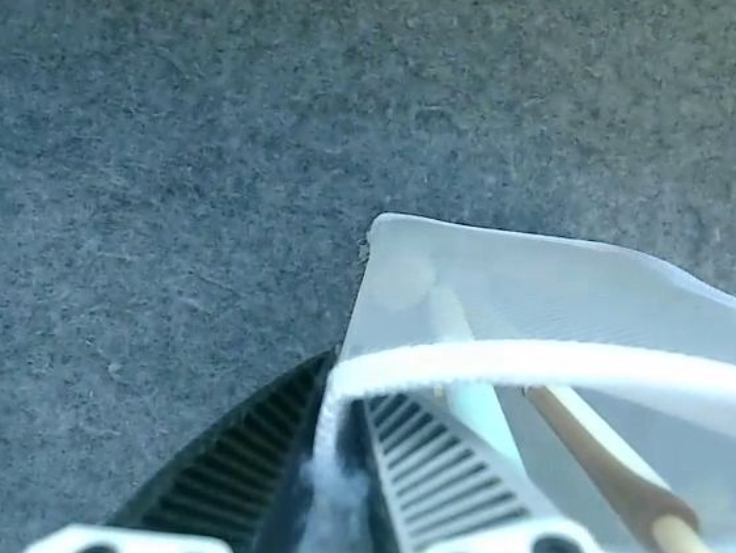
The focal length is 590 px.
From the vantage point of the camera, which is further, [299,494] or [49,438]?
[49,438]

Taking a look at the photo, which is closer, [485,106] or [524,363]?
[524,363]

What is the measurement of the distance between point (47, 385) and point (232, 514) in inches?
8.66

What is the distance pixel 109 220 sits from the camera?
269 mm

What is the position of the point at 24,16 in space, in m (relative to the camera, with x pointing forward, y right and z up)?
(0.264, -0.155, 0.117)

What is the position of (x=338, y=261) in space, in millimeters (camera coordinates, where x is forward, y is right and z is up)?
(283, -14, 7)

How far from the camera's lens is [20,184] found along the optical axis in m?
0.264

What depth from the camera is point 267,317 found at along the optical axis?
279mm

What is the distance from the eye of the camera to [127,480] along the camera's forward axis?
0.271 m

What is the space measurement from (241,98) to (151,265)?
8.8 centimetres

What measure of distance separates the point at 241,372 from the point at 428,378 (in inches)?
7.45

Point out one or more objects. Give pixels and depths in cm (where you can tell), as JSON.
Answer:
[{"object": "white pen", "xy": [486, 421]}, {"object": "white mesh pouch", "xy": [554, 296]}, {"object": "grey desk", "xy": [136, 164], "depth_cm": 27.1}, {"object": "brown pencil", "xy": [600, 471]}]

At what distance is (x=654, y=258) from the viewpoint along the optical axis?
30.3 centimetres

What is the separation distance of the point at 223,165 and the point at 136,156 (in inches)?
1.54

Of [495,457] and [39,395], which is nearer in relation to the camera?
[495,457]

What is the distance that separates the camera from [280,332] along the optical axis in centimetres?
27.9

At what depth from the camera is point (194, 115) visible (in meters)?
0.274

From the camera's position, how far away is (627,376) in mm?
100
